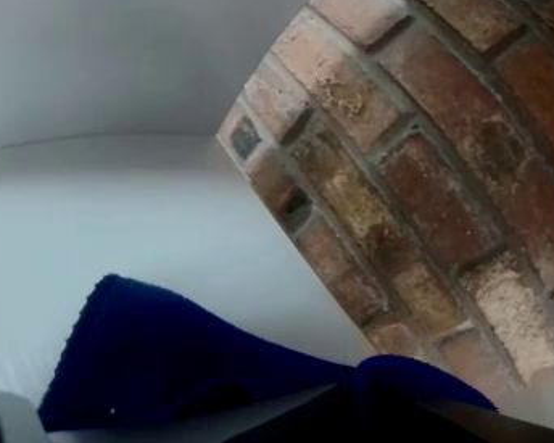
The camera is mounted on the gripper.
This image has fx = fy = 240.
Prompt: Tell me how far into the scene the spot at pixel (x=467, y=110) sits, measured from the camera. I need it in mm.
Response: Around 136 mm

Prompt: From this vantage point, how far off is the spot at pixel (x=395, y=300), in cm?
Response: Around 19.9 cm

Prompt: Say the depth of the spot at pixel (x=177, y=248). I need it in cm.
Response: Around 11.8 cm

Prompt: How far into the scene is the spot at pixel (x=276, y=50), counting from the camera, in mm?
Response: Around 244 mm

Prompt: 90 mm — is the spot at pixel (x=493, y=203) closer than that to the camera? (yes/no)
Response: No

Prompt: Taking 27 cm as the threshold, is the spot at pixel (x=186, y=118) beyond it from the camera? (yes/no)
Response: No

